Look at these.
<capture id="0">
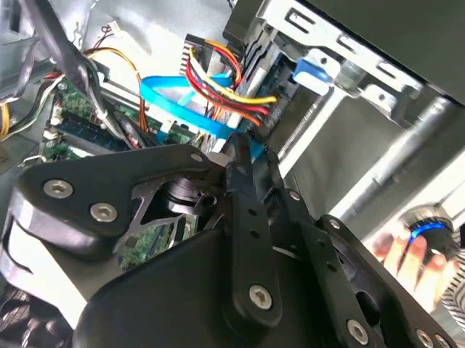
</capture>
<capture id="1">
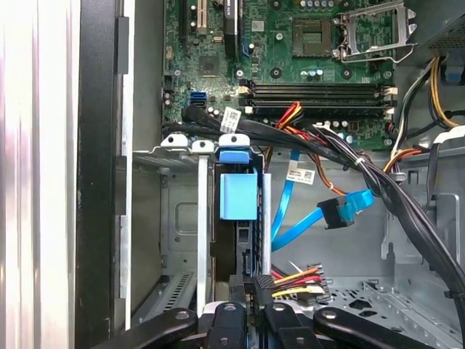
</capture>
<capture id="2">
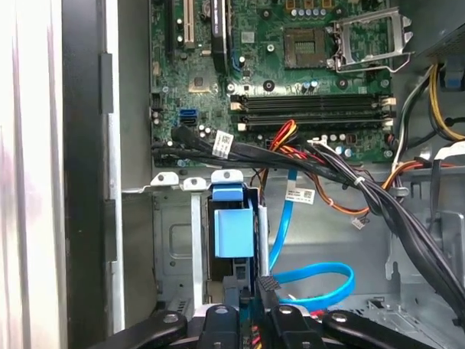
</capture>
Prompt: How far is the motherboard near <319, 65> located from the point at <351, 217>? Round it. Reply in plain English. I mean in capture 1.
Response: Just about 7 inches.

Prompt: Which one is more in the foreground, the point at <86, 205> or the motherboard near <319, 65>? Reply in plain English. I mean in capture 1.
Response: I'd say the point at <86, 205>.

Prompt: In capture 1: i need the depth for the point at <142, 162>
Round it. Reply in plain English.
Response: Looks like 10 inches.

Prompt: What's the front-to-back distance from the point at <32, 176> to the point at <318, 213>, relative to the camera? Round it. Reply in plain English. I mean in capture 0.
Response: It's 6 inches deeper.

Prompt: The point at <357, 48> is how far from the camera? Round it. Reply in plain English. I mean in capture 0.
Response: Maybe 5 inches.

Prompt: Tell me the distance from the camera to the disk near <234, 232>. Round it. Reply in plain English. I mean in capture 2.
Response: 7 inches, roughly.

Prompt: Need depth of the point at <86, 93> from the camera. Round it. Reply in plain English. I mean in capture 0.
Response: It's about 9 inches away.

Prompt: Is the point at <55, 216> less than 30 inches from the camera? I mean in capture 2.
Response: yep

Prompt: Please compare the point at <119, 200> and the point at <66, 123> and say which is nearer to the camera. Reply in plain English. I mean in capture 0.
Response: Pretty sure it's the point at <119, 200>.

